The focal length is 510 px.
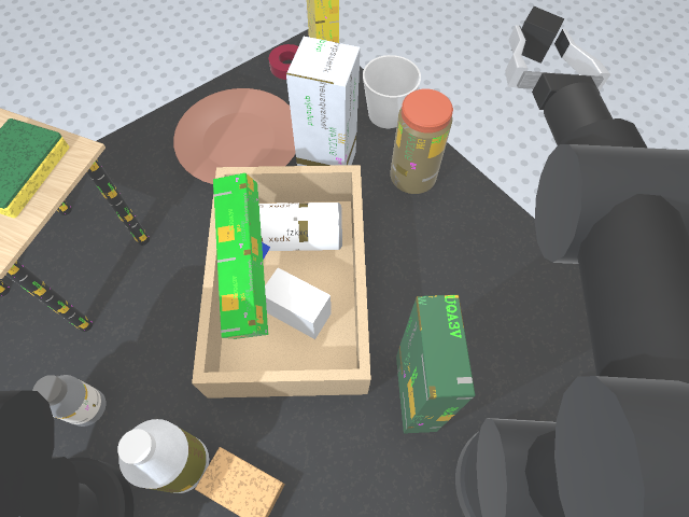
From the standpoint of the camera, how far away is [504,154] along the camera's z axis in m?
1.636

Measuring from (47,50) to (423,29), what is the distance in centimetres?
137.8

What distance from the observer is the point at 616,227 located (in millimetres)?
394

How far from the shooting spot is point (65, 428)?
615 millimetres

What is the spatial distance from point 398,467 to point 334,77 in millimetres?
470

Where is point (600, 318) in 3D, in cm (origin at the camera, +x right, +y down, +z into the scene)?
(18.2, 4.3, 36.2)

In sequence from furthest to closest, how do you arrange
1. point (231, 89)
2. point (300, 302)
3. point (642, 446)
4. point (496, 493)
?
point (231, 89) > point (300, 302) > point (496, 493) > point (642, 446)

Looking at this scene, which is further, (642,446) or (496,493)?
(496,493)

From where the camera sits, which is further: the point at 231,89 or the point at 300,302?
the point at 231,89

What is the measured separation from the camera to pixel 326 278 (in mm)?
707

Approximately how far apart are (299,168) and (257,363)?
27.0 centimetres

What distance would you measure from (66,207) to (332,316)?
0.425 metres

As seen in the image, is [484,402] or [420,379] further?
[484,402]

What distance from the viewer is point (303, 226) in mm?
674

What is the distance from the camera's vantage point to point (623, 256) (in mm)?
371

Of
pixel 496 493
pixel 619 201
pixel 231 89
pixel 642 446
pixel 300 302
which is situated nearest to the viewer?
pixel 642 446

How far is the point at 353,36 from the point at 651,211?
1.702 m

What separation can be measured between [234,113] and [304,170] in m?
0.224

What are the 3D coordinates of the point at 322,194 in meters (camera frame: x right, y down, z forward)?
(-0.033, -0.094, 0.748)

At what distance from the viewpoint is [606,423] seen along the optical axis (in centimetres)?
27.8

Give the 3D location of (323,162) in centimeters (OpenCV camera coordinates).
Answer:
(-3.1, -14.1, 74.2)

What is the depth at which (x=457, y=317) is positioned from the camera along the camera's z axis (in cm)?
47.2

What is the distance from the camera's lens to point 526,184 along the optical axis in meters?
1.582
